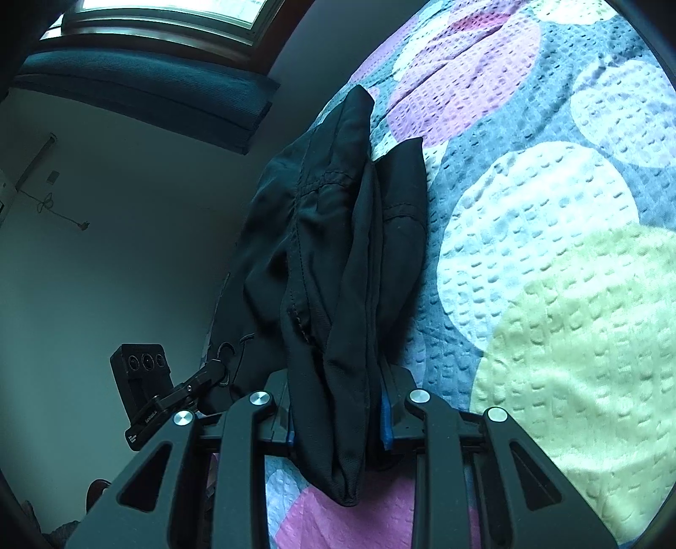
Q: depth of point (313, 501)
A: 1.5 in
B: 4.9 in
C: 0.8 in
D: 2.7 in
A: B
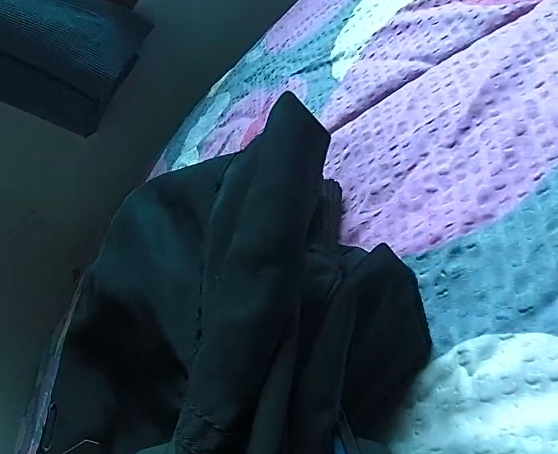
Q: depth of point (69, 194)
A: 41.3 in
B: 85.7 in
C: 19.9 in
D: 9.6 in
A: A
